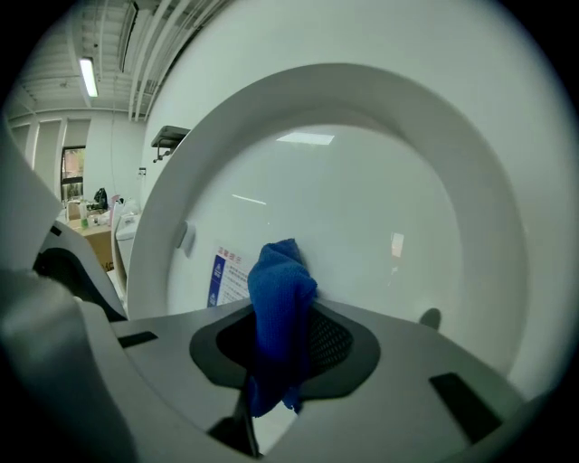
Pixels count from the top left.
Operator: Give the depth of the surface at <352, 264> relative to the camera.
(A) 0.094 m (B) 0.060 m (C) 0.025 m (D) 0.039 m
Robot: (A) 0.094 m
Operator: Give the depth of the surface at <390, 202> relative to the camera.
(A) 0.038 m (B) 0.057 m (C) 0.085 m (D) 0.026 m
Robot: (C) 0.085 m
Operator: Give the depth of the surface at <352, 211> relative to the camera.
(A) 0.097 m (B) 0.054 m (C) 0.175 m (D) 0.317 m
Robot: (A) 0.097 m
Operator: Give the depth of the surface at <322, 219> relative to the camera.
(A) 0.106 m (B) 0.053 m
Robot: (A) 0.106 m
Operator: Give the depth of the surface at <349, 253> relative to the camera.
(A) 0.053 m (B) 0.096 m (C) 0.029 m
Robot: (B) 0.096 m
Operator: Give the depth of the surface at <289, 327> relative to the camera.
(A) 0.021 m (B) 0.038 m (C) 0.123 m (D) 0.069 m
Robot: (D) 0.069 m
